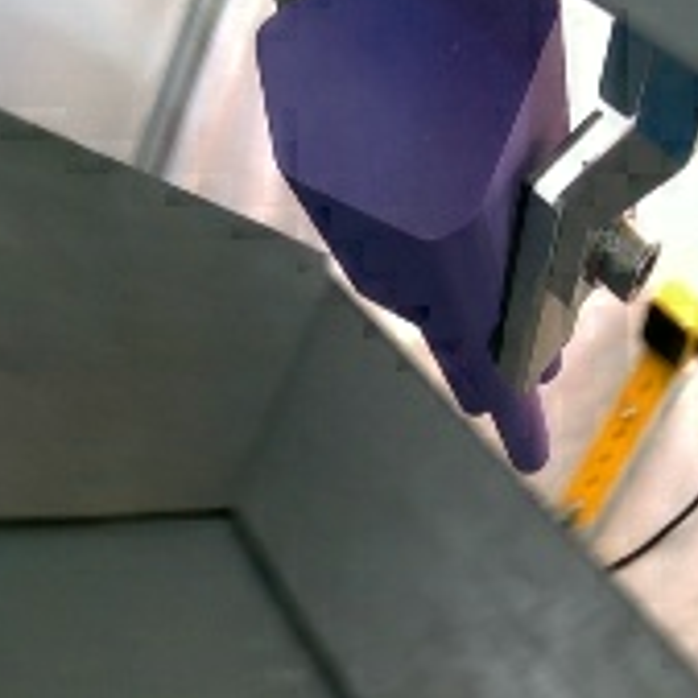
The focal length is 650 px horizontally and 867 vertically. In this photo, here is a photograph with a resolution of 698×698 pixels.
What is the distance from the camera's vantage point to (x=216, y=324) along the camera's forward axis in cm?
57.2

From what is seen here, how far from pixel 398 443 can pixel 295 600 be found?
0.140 m

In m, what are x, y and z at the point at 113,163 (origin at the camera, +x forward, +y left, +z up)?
(0.512, 0.181, 0.108)

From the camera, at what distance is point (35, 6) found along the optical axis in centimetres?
88.9

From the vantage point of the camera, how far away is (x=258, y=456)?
58.8cm

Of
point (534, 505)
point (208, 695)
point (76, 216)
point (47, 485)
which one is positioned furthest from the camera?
point (534, 505)

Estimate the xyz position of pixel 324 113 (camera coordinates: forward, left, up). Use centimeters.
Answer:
(11.5, 0.4, 3.1)

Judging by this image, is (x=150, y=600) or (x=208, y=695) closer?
(x=208, y=695)

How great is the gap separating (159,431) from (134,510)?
5.0 centimetres

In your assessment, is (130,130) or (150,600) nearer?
(150,600)

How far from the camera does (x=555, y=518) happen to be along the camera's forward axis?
21.05 inches

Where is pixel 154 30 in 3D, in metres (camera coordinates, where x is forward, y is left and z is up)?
(0.993, 0.289, 0.357)

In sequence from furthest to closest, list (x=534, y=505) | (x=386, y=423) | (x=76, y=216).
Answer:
(x=386, y=423)
(x=534, y=505)
(x=76, y=216)

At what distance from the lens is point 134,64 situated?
98.9cm

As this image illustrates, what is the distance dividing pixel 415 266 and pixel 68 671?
0.346 meters

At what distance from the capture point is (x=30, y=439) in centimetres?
43.8

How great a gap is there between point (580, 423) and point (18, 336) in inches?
18.67

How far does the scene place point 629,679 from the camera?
458 mm

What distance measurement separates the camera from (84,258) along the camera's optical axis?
0.483 metres

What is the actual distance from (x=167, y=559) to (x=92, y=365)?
4.74 inches

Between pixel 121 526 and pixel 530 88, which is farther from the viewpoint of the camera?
pixel 121 526

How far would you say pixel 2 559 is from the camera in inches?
15.96

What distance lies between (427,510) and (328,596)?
0.100m
